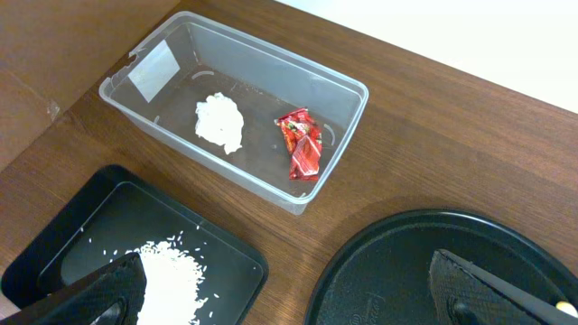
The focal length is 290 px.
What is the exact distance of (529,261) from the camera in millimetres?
374

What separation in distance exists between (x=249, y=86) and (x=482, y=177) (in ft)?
1.283

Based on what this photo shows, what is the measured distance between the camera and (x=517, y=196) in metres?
0.419

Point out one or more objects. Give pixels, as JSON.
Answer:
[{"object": "clear box", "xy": [343, 90]}]

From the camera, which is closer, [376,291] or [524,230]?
[376,291]

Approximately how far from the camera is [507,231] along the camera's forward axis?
37.9 cm

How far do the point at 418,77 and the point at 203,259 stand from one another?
0.457 m

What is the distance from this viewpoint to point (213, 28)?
436 mm

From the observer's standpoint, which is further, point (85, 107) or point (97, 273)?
point (85, 107)

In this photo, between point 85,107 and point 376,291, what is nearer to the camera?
point 376,291

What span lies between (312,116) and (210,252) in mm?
251

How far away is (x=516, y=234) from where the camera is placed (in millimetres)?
378

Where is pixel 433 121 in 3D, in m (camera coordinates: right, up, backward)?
(0.232, 0.068, -0.475)

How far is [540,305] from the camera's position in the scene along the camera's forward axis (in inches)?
2.36

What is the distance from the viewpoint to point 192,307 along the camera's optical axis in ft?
1.160

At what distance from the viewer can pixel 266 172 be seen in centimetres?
43.0

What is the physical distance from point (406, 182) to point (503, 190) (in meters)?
0.141

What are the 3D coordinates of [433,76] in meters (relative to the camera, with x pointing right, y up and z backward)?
(0.252, 0.154, -0.515)
